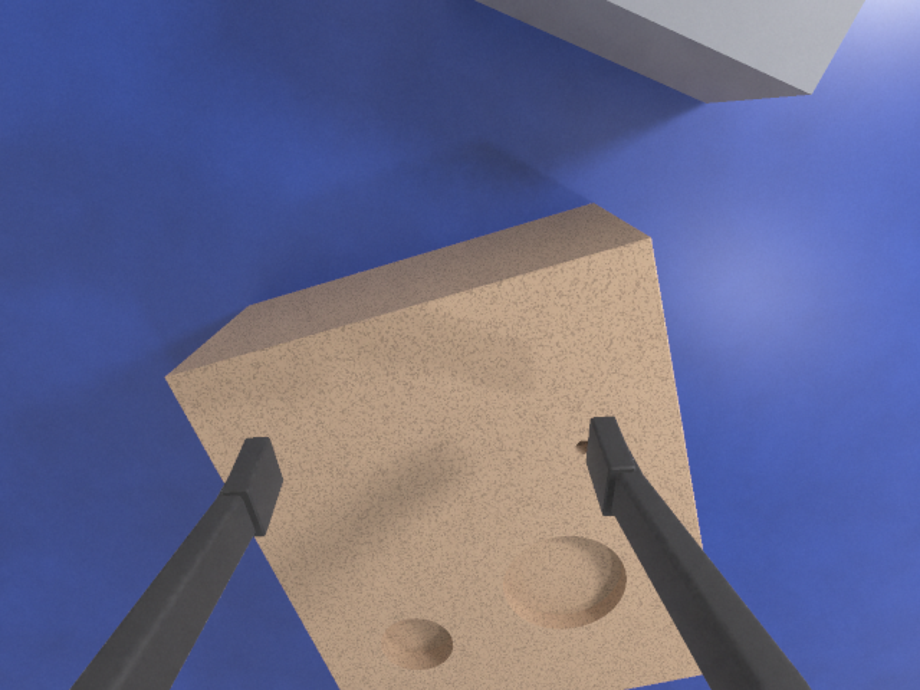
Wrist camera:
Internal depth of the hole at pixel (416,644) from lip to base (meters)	0.009
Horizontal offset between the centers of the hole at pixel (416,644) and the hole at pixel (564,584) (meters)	0.068
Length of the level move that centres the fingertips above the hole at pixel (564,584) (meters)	0.096
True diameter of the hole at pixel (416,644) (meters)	0.030
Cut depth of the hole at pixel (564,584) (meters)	0.007
